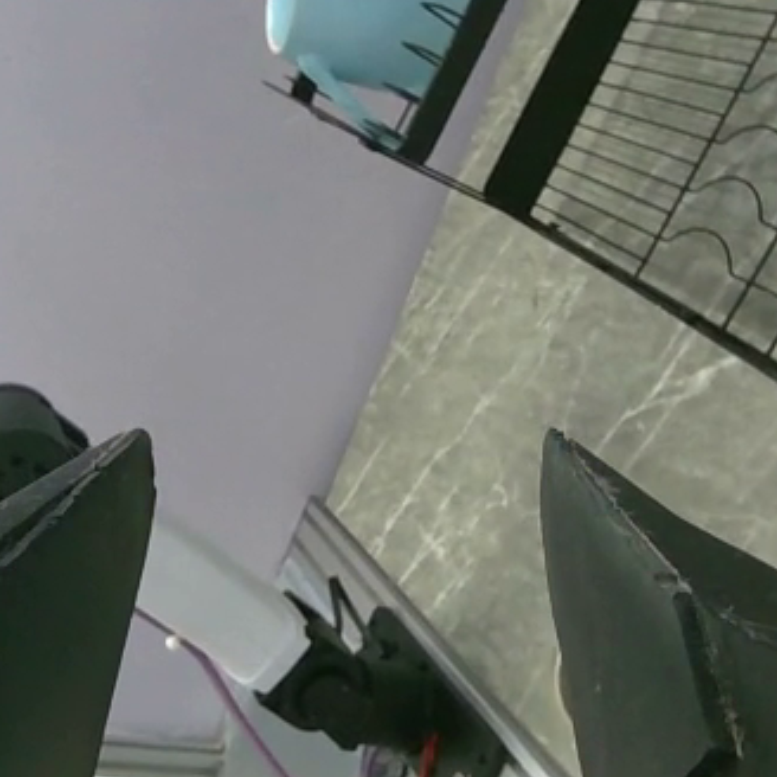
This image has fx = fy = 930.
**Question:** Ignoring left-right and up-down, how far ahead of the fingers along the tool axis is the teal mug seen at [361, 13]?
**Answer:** approximately 37 centimeters

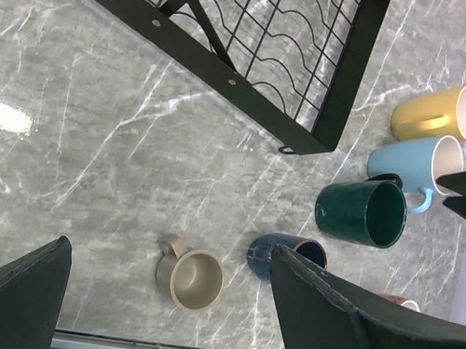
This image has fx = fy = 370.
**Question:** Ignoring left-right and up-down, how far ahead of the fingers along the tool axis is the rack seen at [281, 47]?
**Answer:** approximately 37 centimeters

